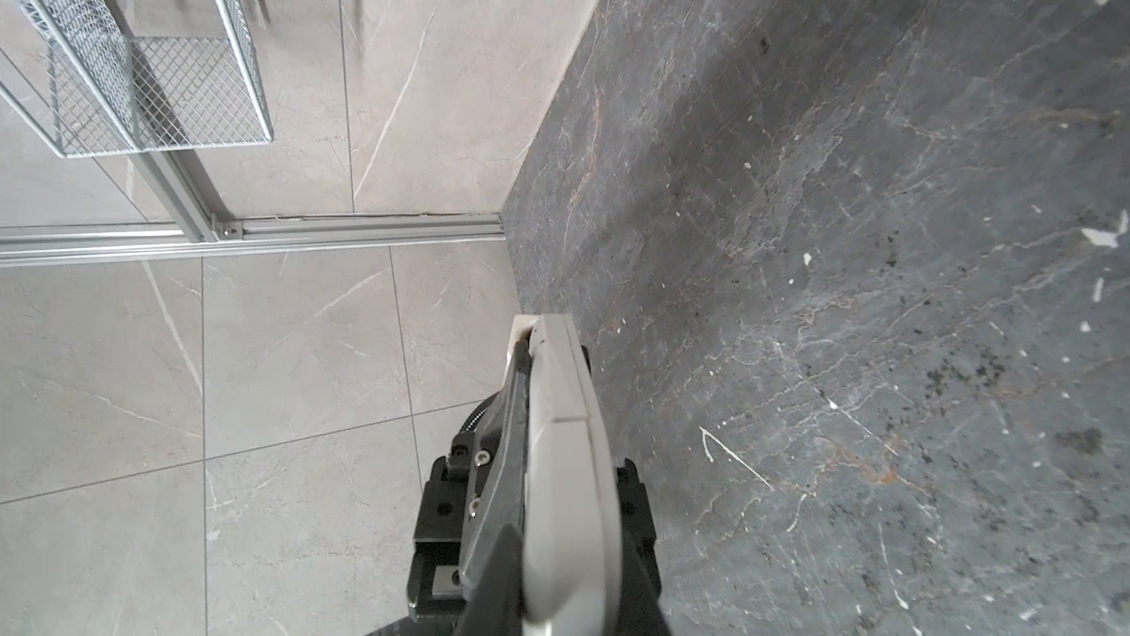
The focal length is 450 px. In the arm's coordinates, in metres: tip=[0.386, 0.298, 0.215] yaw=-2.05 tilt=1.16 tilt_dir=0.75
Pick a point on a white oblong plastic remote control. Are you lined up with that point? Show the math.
White oblong plastic remote control: at (564, 445)
Spot straight below the gripper: (1019, 392)
Error right in the image ≈ 0.001 m
Error up in the image ≈ 0.022 m, ignoring height (the point only appears below the landing spot because of the viewpoint)
Image right, in the arm's axes = (cos(yaw), sin(yaw)) = (cos(-2.05), sin(-2.05)) = (-0.461, -0.887)
Image up, in the arm's axes = (-sin(yaw), cos(yaw)) = (0.887, -0.461)
Move = error right * image right + error up * image up = 0.001 * (-0.461, -0.887) + 0.022 * (0.887, -0.461) = (0.019, -0.011) m
New position = tip + move = (0.386, 0.298) + (0.019, -0.011) = (0.405, 0.287) m
Distance to move = sqrt(0.019^2 + (-0.011)^2) = 0.022 m
Lined up (within 0.02 m)? 0.022 >= 0.02, so no
